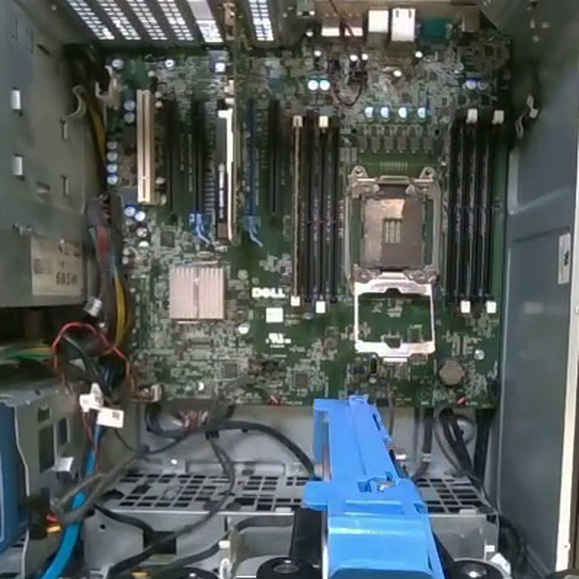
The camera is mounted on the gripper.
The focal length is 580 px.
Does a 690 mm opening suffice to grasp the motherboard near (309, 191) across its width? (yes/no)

Yes.

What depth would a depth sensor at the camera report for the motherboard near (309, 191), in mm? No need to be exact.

466 mm.

